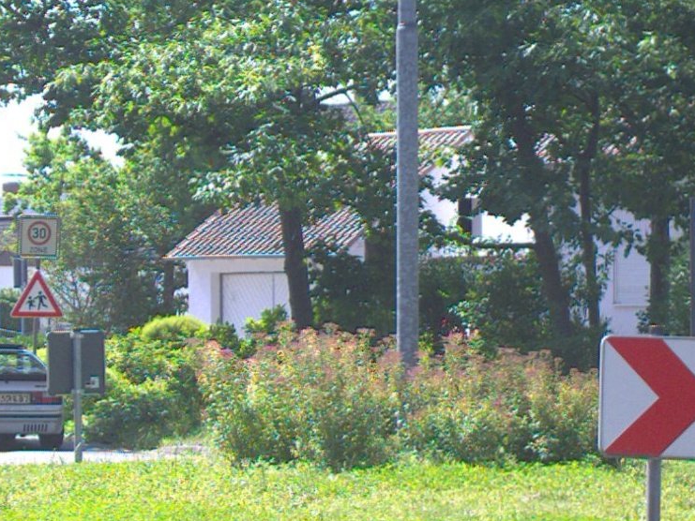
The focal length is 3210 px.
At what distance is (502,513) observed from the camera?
56.0 feet

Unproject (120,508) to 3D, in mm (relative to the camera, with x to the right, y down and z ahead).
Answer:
(-1224, 1326, 17265)

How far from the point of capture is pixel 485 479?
18101mm

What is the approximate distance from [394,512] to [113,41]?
25.4m

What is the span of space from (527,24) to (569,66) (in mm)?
694

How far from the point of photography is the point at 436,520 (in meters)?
16.8

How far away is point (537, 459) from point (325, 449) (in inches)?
49.6

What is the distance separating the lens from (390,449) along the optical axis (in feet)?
61.4

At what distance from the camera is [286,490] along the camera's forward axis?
1792cm

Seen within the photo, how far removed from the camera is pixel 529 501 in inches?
692

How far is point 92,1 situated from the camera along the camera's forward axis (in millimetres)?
42974

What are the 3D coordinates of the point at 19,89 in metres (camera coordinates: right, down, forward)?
(-4.71, -2.45, 46.13)

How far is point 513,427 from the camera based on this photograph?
61.2ft

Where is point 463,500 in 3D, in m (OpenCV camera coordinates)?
(0.63, 1.30, 17.48)

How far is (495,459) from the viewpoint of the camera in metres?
18.6

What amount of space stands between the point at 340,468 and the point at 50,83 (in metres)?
28.2
